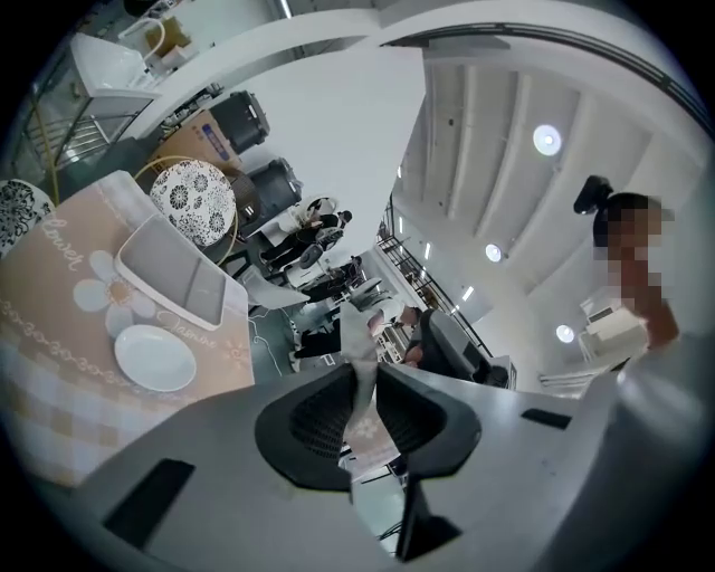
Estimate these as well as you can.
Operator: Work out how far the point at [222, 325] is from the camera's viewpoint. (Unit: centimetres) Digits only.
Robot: 39.7
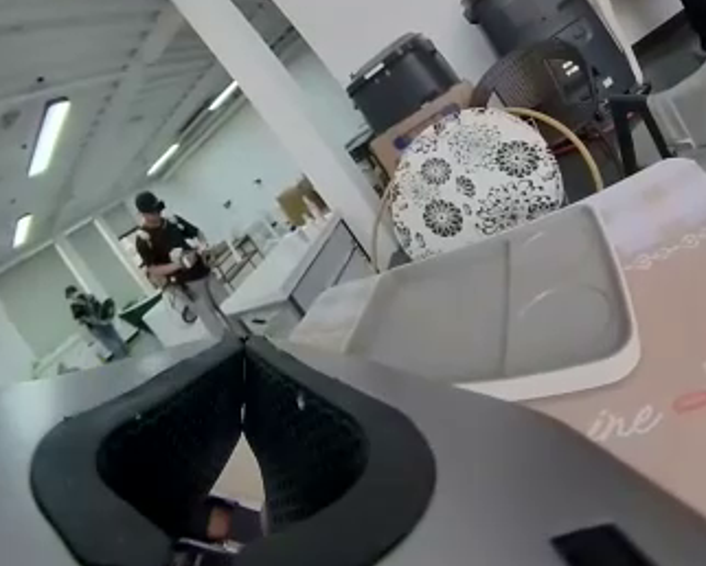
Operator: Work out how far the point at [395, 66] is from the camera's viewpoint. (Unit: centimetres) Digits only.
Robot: 151.6
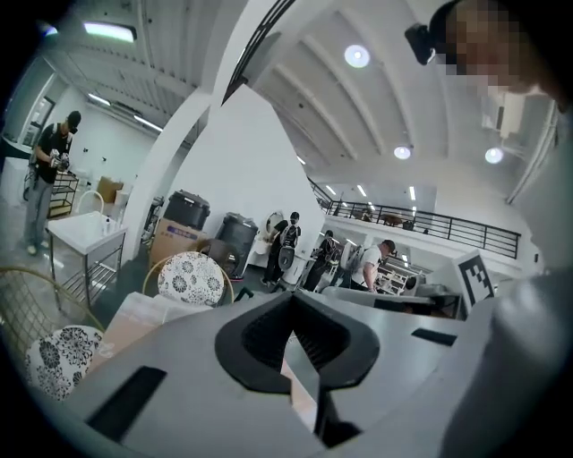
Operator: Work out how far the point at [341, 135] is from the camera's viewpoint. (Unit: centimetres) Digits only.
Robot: 472.2
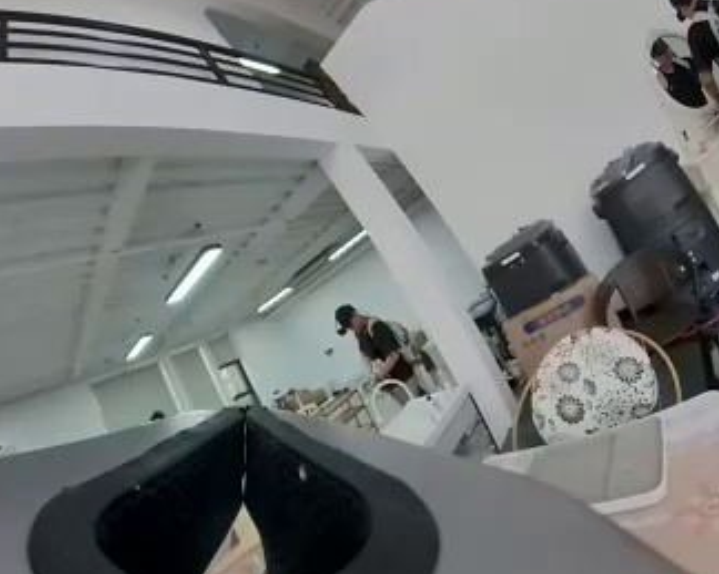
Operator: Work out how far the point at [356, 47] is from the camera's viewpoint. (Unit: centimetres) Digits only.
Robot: 284.2
